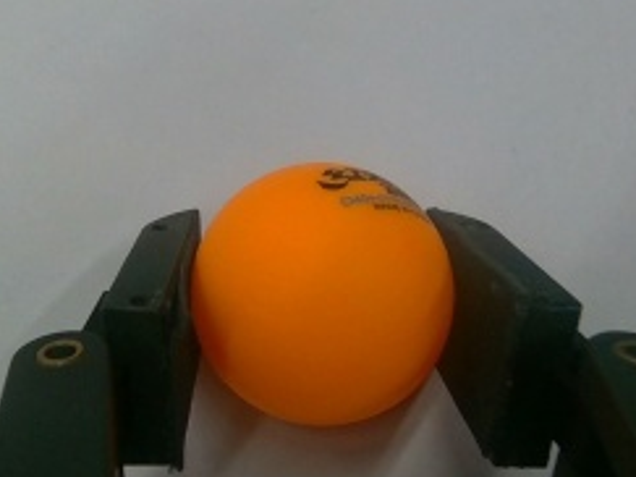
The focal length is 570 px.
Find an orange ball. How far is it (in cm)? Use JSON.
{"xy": [320, 271], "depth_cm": 7.2}
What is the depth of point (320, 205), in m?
0.075
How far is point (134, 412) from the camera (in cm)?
7.4
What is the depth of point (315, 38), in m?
0.145
